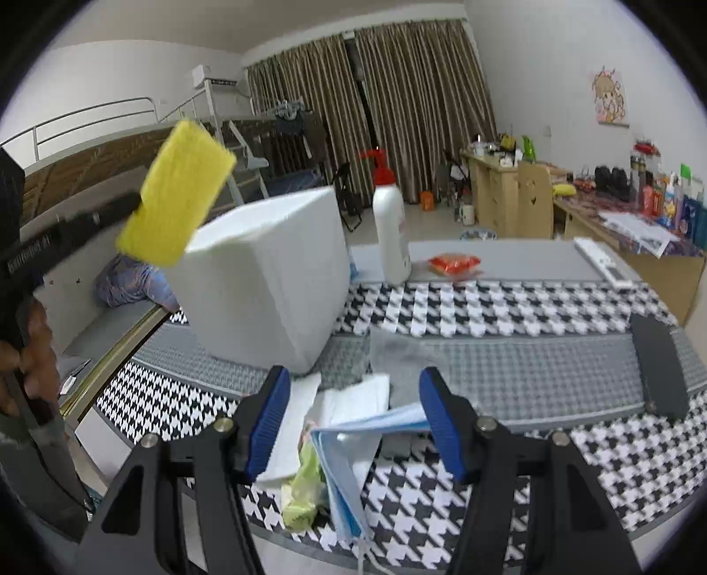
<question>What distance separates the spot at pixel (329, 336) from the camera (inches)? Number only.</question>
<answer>13.2</answer>
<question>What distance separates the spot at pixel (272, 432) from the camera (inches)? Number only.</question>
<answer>3.4</answer>
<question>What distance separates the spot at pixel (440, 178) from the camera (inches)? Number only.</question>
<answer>123.8</answer>
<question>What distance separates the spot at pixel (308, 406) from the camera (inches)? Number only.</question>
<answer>9.3</answer>
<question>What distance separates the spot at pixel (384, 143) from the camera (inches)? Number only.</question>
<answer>128.1</answer>
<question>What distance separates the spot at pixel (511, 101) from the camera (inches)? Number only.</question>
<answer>73.5</answer>
